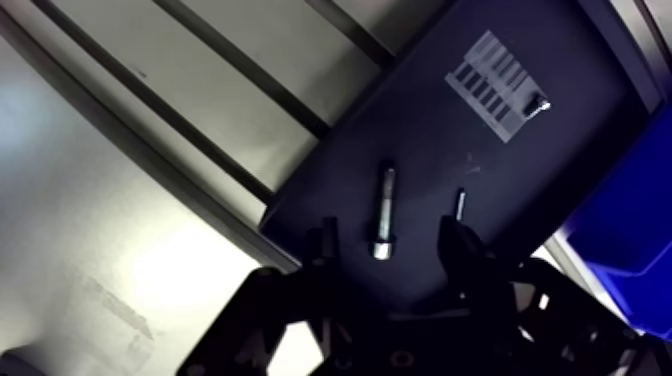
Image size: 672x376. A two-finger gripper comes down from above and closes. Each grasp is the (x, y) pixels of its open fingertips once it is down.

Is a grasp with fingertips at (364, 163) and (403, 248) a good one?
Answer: No

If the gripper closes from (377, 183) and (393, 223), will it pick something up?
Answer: No

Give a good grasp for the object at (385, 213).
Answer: [[333, 209], [436, 206]]

